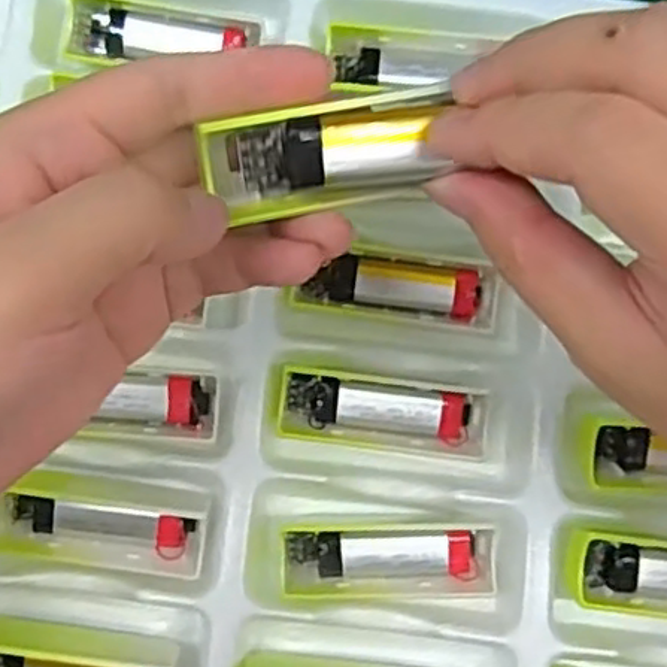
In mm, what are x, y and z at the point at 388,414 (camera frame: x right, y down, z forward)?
(20, 30, 340)

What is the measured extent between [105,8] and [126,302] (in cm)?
16.8

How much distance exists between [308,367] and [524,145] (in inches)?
6.70

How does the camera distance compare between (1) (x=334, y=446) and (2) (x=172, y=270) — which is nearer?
(2) (x=172, y=270)

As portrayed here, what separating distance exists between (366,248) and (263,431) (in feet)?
0.266

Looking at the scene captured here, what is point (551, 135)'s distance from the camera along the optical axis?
181 millimetres

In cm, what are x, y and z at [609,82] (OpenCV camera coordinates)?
(5.6, -5.2, 18.6)

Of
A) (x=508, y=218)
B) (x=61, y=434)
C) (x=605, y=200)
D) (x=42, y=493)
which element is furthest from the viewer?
(x=42, y=493)

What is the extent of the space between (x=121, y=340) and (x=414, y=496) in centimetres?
14.2

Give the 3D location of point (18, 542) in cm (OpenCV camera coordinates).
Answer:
(-11.6, 7.7, 32.1)

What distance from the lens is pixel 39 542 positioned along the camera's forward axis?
1.062 feet

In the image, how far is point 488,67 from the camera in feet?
0.698

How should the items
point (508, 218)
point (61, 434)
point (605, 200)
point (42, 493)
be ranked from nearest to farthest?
point (605, 200) → point (508, 218) → point (61, 434) → point (42, 493)

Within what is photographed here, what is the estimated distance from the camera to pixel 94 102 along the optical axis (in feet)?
0.698

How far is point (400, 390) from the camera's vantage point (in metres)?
0.341

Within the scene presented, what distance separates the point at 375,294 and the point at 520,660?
14.4cm

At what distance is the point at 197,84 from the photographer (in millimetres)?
227

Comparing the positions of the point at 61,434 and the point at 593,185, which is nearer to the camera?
the point at 593,185

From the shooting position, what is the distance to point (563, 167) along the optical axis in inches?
7.14

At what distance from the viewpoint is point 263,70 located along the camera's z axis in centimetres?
23.2

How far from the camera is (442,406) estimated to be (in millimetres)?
340

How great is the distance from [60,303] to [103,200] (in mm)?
24

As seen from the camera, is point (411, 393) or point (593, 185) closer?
point (593, 185)
